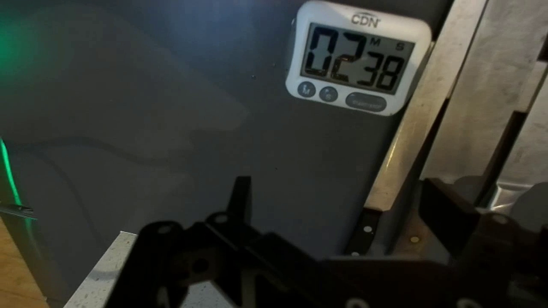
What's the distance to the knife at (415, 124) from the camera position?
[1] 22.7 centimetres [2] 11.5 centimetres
1
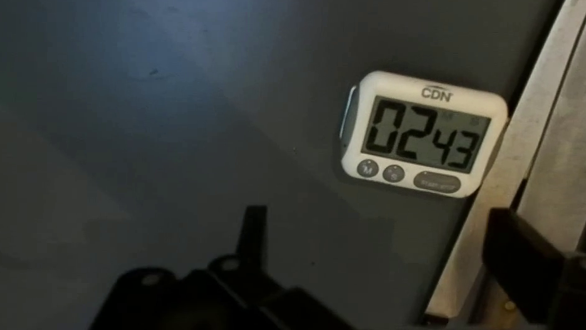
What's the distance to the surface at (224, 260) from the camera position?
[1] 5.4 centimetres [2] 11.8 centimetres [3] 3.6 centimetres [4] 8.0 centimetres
2
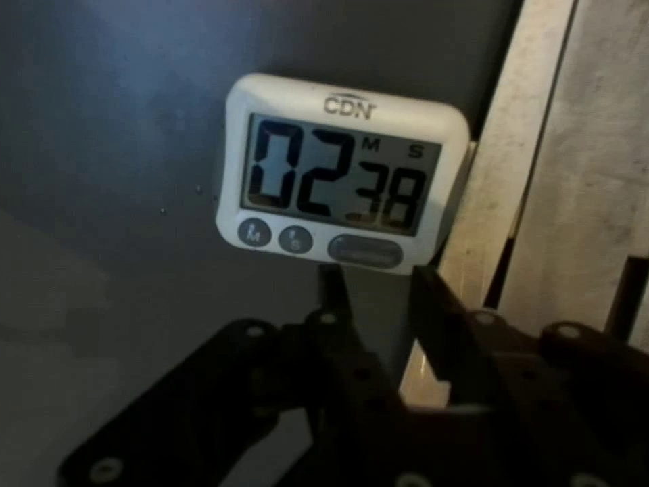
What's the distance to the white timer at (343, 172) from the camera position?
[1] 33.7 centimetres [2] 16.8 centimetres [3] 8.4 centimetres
2
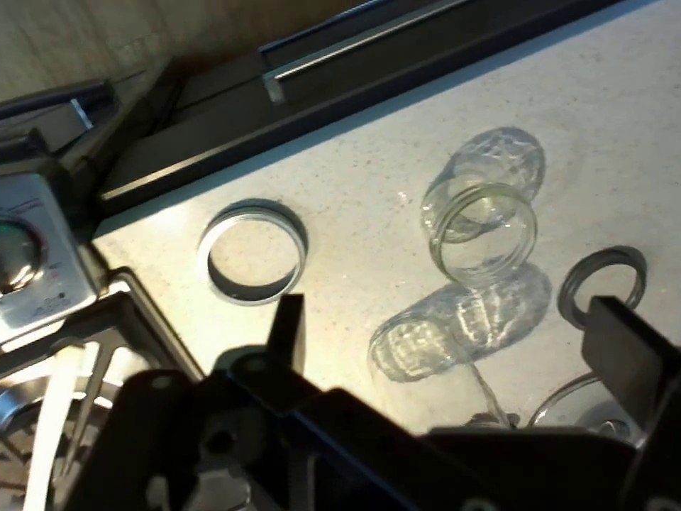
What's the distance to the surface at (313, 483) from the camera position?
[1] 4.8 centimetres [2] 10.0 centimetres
2
